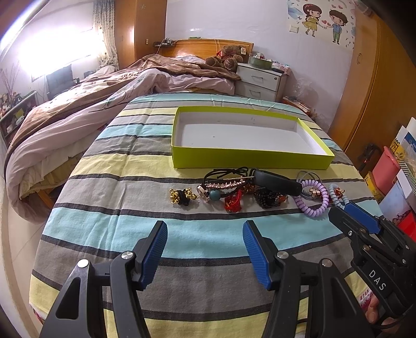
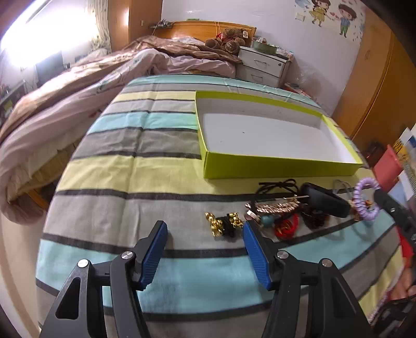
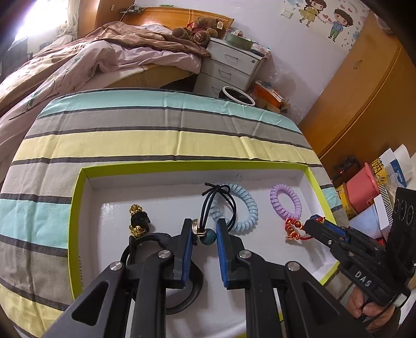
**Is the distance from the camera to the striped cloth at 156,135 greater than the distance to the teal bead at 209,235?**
yes

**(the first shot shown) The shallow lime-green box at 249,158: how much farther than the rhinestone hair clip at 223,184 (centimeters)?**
3.2

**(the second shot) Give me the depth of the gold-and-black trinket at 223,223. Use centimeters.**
12.1

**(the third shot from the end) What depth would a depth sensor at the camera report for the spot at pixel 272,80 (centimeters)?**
101.8

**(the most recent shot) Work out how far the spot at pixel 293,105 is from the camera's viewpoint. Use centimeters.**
127.8

